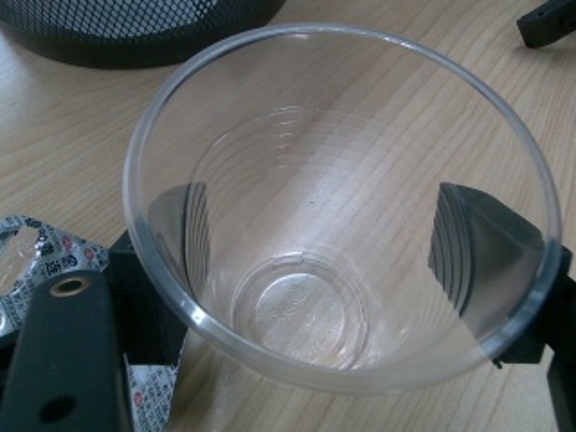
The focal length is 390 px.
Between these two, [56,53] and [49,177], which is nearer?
[49,177]

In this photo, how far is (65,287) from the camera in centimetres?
7.4

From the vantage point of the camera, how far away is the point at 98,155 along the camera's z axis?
0.589 ft

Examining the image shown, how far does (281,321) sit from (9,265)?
0.09m

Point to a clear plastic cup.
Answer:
[339,206]

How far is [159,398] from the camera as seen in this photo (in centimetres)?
11.9

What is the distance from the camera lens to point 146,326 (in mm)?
80

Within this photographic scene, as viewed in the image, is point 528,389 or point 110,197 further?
point 110,197

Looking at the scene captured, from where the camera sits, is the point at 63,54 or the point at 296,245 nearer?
the point at 296,245

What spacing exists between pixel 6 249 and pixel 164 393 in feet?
0.23

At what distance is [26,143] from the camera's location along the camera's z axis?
18.2 centimetres

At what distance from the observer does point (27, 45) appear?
0.21m

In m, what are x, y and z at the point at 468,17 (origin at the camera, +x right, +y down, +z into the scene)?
(0.116, -0.128, 0.246)

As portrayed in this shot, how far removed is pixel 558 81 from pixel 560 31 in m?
0.03

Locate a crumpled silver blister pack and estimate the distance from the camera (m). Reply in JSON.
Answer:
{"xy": [13, 270], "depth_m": 0.127}

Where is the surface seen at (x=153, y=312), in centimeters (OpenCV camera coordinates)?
(-2.7, 1.9, 7.9)

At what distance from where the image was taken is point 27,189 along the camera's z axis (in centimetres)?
16.9

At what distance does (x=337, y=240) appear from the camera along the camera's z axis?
0.511 ft

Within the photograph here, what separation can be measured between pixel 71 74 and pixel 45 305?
179 millimetres
